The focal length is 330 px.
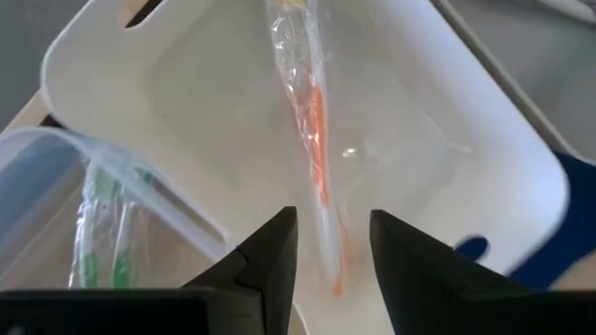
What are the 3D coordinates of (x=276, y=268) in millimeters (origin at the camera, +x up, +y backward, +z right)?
(-21, -68, -4)

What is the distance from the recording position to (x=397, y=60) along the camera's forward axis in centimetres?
19.2

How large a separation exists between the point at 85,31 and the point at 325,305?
0.209 m

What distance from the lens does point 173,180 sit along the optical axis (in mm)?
157

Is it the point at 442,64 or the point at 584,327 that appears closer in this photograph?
the point at 584,327

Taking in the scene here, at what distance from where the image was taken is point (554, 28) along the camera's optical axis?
0.192 meters

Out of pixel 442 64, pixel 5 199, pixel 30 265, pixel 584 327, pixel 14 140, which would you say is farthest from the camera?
pixel 30 265

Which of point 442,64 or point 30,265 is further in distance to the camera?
point 30,265

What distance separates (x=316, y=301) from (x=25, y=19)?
0.252 metres

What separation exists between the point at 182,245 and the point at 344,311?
121mm

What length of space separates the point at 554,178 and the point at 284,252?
127 millimetres

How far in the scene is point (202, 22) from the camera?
17.9cm

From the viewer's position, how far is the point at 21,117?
7.78 inches

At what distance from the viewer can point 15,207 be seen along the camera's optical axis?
0.191m

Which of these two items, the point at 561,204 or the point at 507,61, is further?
the point at 507,61

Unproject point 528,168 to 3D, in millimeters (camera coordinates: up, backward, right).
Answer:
(0, -149, 107)

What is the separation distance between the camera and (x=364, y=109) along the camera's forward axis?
0.199 metres

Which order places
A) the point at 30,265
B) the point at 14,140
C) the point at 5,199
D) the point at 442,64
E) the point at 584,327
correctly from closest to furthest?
the point at 584,327 → the point at 14,140 → the point at 442,64 → the point at 5,199 → the point at 30,265

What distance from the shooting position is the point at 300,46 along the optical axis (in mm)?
185

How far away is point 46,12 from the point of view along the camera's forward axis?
0.190 m

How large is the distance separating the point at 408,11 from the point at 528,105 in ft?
0.212

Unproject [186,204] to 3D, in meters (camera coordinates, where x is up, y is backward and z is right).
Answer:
(-0.018, -0.156, -0.053)

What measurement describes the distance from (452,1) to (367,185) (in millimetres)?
121
